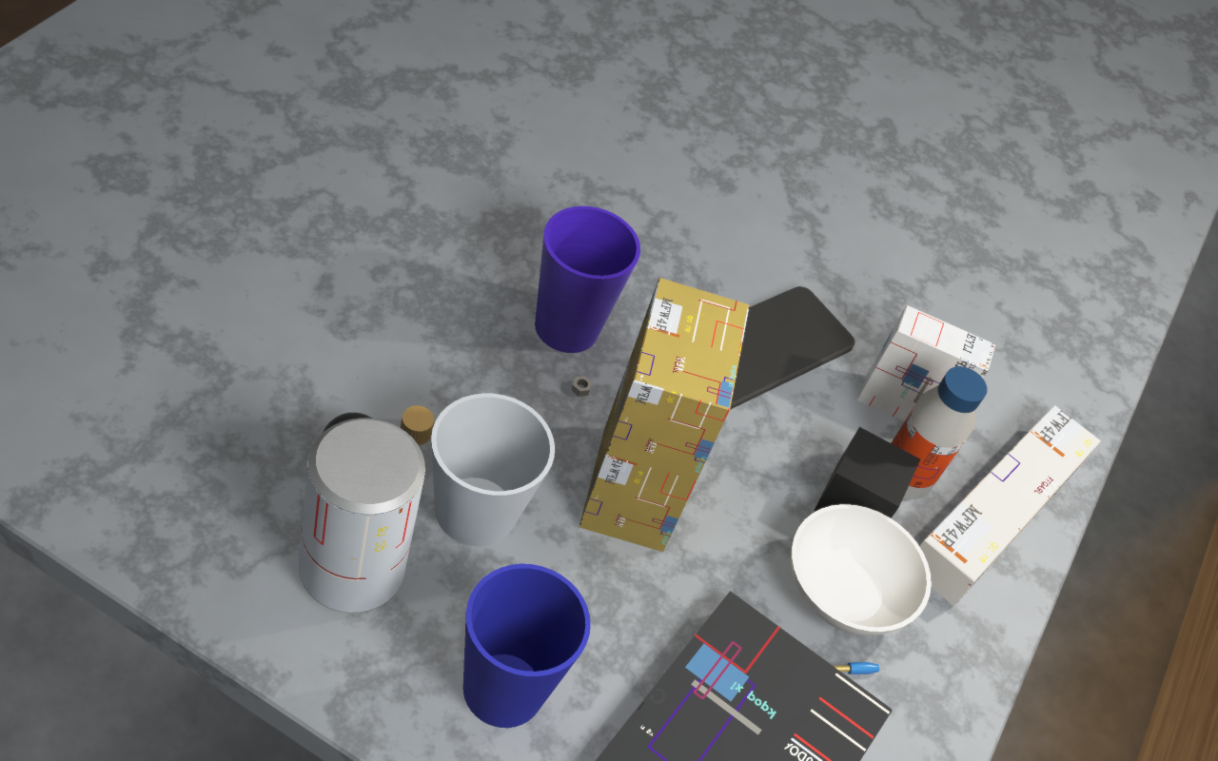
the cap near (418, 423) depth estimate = 96.5 centimeters.
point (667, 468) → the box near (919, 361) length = 24.5 centimeters.
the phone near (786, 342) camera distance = 109.5 centimeters.
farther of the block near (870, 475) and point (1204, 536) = Point (1204, 536).
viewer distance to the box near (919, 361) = 103.4 centimeters.
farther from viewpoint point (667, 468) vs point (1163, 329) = Point (1163, 329).
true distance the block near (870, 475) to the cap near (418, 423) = 31.0 centimeters.
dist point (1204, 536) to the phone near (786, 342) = 127.6 centimeters.
